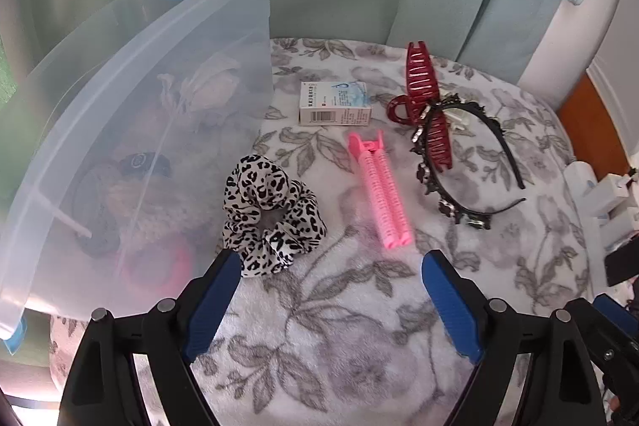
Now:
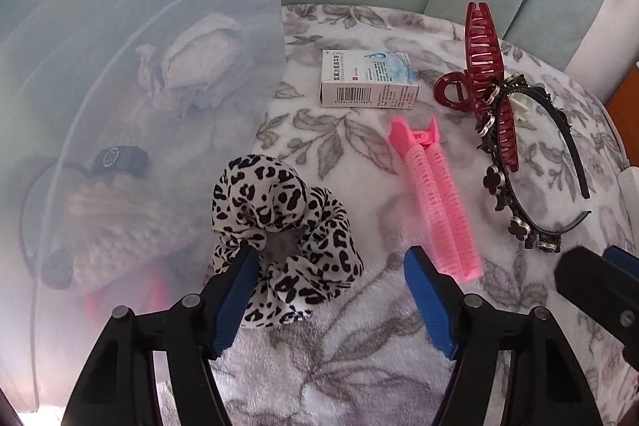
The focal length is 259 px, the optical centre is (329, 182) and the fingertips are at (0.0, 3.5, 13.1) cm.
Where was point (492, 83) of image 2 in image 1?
[426, 103]
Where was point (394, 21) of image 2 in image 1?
[360, 52]
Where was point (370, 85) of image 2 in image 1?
[334, 109]
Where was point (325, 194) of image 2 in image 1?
[301, 185]
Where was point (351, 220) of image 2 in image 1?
[319, 202]
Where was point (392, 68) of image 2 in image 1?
[352, 95]
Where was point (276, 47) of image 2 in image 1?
[266, 80]
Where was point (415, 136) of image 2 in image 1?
[365, 145]
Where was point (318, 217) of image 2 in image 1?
[296, 198]
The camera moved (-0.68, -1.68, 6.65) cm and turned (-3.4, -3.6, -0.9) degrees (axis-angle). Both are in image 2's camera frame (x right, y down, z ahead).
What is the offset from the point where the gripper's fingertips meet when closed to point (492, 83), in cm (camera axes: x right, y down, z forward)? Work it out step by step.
Match in image 1: (426, 103)
Lens distortion: too large to triangulate
Depth: about 14.5 cm
Right of the camera: about 11.4 cm
Down from the camera: about -6.9 cm
From the fingertips = (right, down, depth) - fingertips = (11.4, -6.9, 14.5) - (0.0, 3.5, 13.1) = (11.4, -10.4, 1.4) cm
Between the fingers? no
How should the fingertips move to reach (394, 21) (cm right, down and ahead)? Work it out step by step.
Match in image 1: (360, 52)
Lens distortion: too large to triangulate
Depth: about 25.1 cm
Right of the camera: about 7.5 cm
Down from the camera: about -18.7 cm
From the fingertips = (right, down, depth) - fingertips = (7.5, -18.7, 25.1) - (0.0, 3.5, 13.1) = (7.5, -22.2, 12.0) cm
Between the fingers? no
